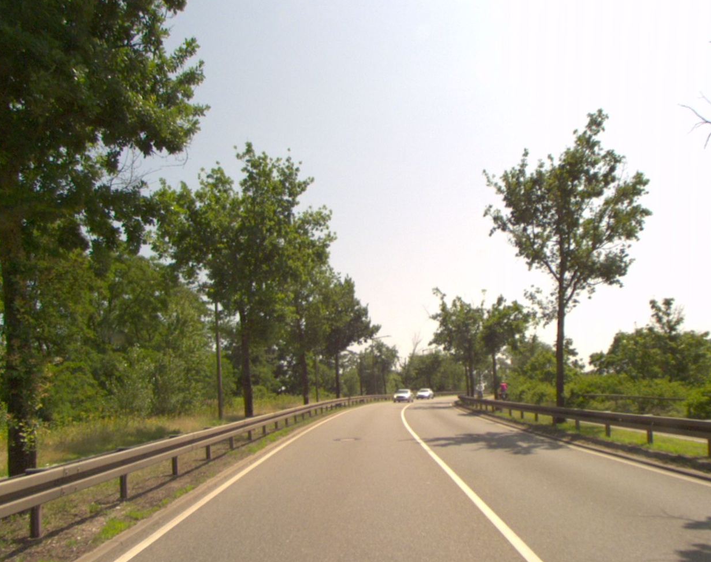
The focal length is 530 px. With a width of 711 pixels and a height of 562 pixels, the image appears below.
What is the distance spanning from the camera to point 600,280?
17132 mm

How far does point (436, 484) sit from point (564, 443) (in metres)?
6.49

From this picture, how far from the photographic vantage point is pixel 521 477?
8.79 metres

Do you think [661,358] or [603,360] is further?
[603,360]

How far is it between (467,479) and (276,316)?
1119 cm

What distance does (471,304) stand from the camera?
39722 mm

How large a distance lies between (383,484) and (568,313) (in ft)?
38.7

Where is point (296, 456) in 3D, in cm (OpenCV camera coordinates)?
(-144, 425, 1235)

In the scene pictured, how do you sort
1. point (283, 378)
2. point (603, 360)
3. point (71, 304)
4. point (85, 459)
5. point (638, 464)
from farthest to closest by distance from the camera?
1. point (283, 378)
2. point (603, 360)
3. point (71, 304)
4. point (85, 459)
5. point (638, 464)

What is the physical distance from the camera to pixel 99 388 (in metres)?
27.9

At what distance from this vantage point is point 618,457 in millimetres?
10195

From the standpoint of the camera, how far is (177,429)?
19.7 meters

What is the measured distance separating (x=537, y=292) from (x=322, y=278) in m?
14.7

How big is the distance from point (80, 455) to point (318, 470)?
702cm

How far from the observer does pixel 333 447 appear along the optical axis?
45.9ft

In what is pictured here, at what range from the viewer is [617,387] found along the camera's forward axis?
2287 centimetres

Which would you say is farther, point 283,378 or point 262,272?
point 283,378

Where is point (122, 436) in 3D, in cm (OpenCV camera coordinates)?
(-721, 481, 1604)

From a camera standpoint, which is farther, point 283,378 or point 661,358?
point 283,378

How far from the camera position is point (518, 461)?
10598mm

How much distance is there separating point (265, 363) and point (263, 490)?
2077 inches

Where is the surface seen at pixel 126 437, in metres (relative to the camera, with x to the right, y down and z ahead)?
(-7.10, 4.85, 16.04)

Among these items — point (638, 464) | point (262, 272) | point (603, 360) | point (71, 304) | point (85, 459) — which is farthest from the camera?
point (603, 360)
